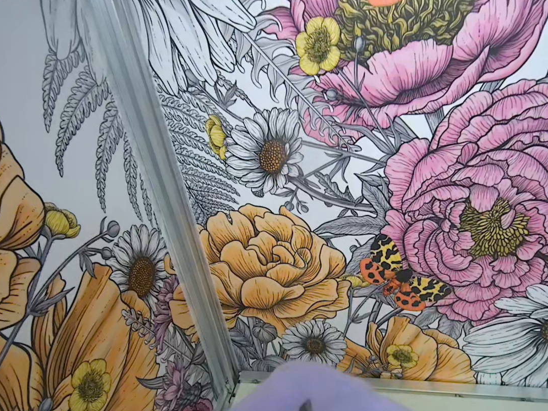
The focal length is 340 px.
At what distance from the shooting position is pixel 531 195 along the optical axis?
425 millimetres

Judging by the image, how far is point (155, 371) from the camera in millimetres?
539

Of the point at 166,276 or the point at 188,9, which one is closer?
the point at 188,9

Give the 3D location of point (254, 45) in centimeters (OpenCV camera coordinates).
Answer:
(-2.1, -19.0, 45.9)

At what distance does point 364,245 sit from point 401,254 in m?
0.060

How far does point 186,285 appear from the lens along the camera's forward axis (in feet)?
2.023

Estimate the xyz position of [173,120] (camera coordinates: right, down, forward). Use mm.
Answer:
(-142, -114, 534)

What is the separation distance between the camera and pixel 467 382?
1.906ft

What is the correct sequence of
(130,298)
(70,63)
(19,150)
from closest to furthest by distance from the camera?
(19,150) → (70,63) → (130,298)

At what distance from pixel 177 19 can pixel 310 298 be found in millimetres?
441

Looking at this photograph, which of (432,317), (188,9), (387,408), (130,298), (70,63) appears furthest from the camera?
(432,317)

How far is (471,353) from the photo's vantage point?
1.818ft

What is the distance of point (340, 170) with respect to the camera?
1.616 ft

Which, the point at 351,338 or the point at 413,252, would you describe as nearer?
the point at 413,252

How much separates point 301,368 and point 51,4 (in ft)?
1.521

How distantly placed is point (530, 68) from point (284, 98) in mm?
305

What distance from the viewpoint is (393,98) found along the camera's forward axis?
43.3 centimetres

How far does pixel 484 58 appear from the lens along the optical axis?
38.6 cm

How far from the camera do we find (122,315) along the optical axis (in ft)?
1.586

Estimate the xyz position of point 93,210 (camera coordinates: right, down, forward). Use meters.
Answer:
(-0.214, 0.008, 0.450)

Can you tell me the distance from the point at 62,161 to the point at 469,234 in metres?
0.531

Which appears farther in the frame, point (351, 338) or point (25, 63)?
point (351, 338)

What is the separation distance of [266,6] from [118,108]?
0.231 metres
